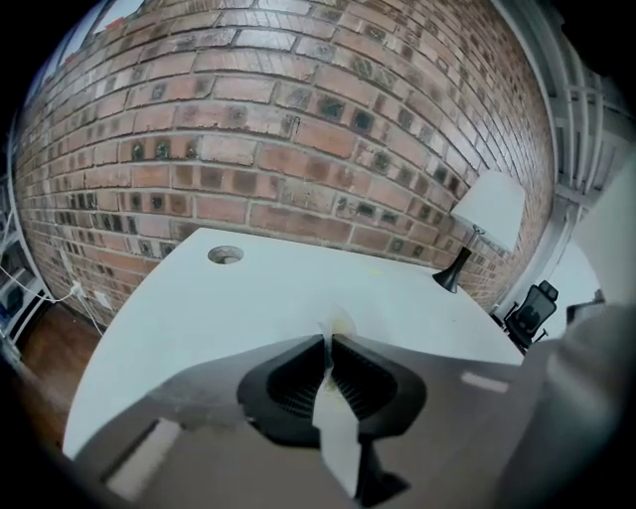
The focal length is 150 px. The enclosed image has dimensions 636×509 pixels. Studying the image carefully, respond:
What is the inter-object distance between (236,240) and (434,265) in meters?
0.66

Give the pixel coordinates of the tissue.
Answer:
[339,320]

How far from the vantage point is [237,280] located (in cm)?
19.0

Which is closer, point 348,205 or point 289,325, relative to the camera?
point 289,325

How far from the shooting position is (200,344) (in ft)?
0.35

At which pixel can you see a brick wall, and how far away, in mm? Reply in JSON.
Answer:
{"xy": [298, 120], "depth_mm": 216}

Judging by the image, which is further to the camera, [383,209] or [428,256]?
[428,256]

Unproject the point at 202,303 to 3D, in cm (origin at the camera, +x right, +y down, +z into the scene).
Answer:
(-13.8, 5.0, 14.2)

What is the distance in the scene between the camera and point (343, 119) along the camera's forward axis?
22.8 centimetres

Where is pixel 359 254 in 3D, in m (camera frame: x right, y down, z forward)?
(0.096, -0.012, 0.389)

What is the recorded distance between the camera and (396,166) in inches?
11.60

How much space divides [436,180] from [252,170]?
0.46 metres

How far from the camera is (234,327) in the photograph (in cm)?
13.5

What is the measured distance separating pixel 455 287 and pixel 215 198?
2.237 ft

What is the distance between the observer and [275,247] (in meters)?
0.30

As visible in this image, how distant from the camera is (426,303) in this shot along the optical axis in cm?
28.1

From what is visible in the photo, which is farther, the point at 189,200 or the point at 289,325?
the point at 189,200

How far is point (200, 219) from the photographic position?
26.8 cm

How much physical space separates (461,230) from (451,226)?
0.261ft
